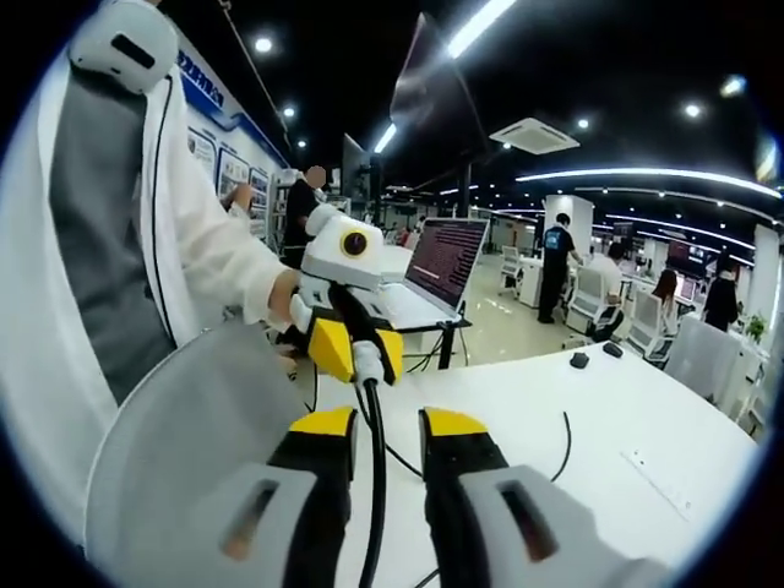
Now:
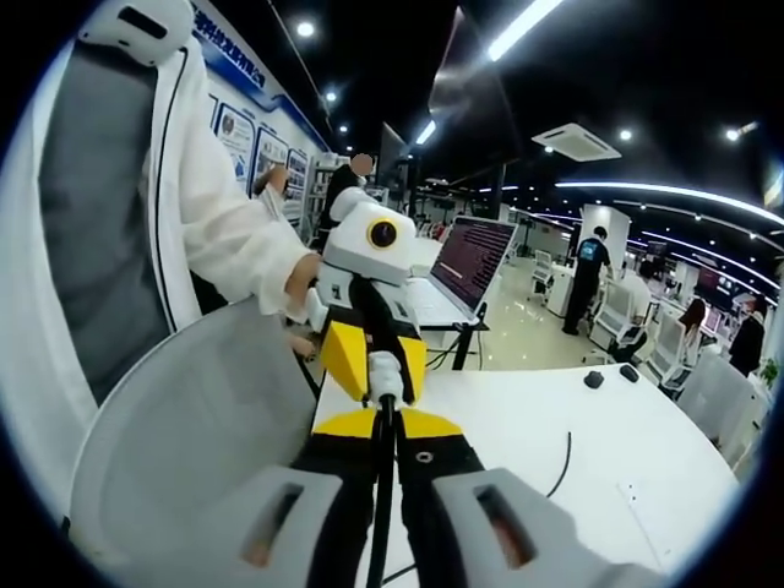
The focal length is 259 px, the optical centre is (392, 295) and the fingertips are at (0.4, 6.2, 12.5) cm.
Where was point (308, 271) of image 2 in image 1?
[288, 283]
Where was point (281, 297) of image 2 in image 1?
[264, 308]
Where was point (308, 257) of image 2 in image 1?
[286, 272]
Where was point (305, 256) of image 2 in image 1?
[283, 271]
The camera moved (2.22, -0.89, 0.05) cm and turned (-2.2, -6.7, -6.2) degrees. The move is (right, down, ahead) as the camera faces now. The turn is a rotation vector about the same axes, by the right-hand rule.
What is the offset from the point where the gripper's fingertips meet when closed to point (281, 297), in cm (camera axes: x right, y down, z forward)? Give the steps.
Same point in image 1: (264, 308)
Lens distortion: too large to triangulate
Estimated depth ≈ 29.5 cm
Right of the camera ≈ -13.6 cm
Down from the camera ≈ 0.2 cm
From the fingertips = (right, down, depth) - fingertips = (-13.6, 0.2, 29.5) - (0.4, 6.2, 12.5) = (-14.0, -6.0, 17.0) cm
Would the fingertips close on that exact spot? no
